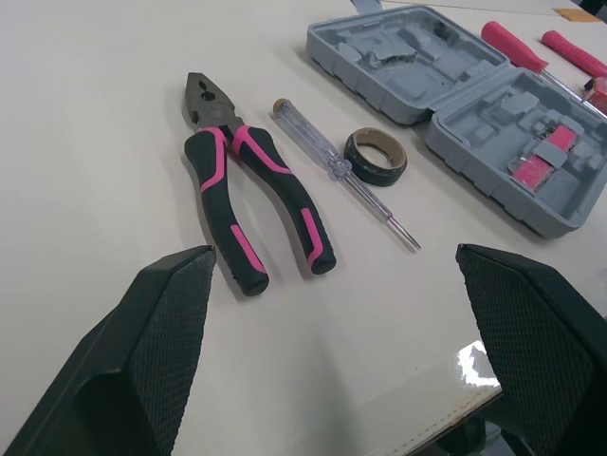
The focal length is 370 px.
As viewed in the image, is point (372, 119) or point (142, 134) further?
point (372, 119)

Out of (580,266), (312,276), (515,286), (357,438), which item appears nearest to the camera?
(515,286)

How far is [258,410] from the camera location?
0.433 ft

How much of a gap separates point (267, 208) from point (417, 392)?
108 millimetres

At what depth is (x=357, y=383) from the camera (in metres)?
0.15

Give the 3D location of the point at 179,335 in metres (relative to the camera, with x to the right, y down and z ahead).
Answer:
(-0.025, 0.021, 0.073)

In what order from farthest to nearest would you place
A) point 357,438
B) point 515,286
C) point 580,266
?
point 580,266
point 357,438
point 515,286

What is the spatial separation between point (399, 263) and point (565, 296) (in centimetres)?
12.7

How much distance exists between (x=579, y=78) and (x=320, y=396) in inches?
20.66

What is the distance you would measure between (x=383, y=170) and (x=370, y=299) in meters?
0.09

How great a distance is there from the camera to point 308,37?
0.946ft

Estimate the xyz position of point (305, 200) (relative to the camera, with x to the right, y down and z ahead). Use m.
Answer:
(0.000, -0.014, 0.184)

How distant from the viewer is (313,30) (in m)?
0.29

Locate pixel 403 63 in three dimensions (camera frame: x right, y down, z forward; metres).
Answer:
(0.085, -0.145, 0.322)

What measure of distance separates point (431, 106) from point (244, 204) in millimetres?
168

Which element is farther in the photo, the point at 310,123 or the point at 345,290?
the point at 310,123

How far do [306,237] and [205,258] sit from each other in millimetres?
85

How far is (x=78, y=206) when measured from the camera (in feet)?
0.51

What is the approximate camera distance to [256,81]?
25.1 centimetres

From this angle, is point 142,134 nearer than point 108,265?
No

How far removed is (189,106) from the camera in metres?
0.20

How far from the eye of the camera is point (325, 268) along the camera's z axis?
0.562 feet

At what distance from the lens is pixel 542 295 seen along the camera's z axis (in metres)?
0.07
